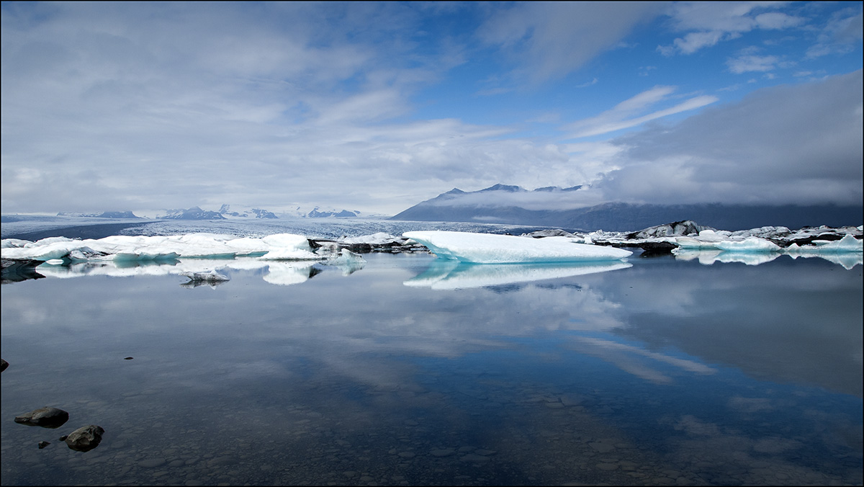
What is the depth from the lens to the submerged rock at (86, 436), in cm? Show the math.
Edges: (68, 447), (104, 429)
True size across the line of sight ≈ 19.7 cm
Apparent size = √((104 − 68)² + (447 − 429)²) = 40 px
Focal length ≈ 470 px
Depth = focal length × true size / apparent size = 470 × 19.7 / 40 = 231.5 cm
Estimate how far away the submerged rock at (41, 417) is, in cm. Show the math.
Edges: (15, 417), (69, 417)
True size across the line of sight ≈ 29.9 cm
Apparent size = 69 − 15 = 54 px
Depth = focal length × true size / apparent size = 470 × 29.9 / 54 = 260.2 cm
